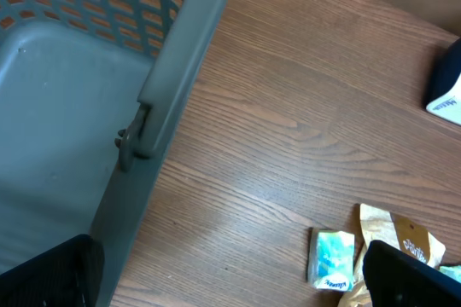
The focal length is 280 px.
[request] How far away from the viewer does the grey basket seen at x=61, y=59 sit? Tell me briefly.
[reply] The depth is 34.8 cm.
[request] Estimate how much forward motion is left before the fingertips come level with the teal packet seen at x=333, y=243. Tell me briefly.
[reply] 19.8 cm in the pointing direction.
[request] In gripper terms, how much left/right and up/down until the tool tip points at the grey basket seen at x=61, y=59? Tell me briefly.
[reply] It needs 21.4 cm left and 2.7 cm up.
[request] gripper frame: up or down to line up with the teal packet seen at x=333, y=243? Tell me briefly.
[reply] It's down in the gripper's frame.
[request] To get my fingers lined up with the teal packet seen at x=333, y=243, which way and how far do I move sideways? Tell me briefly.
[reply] Roughly 13.2 cm right.
